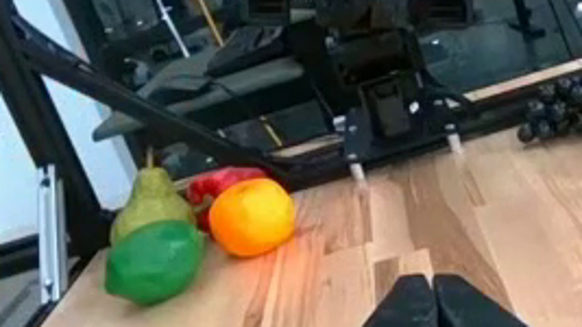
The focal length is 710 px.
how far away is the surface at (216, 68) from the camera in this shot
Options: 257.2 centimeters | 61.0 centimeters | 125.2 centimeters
125.2 centimeters
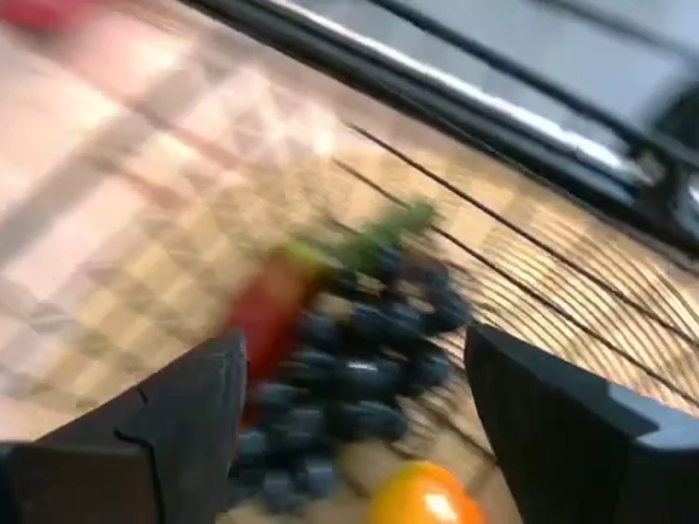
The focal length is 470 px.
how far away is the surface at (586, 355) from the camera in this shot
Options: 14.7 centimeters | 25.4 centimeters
25.4 centimeters
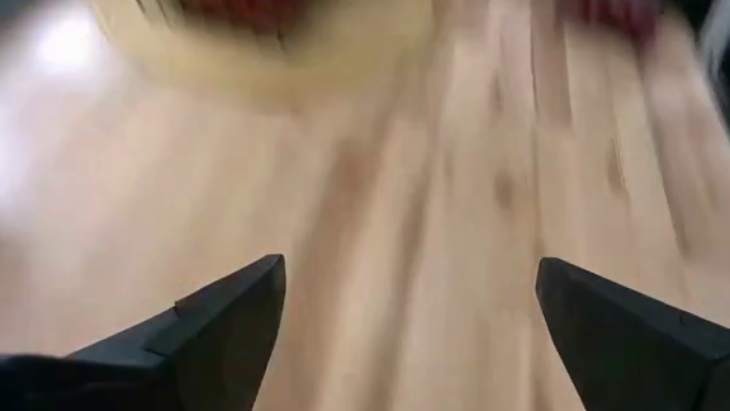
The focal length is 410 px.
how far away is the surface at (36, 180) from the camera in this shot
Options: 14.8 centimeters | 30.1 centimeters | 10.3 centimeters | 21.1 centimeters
30.1 centimeters
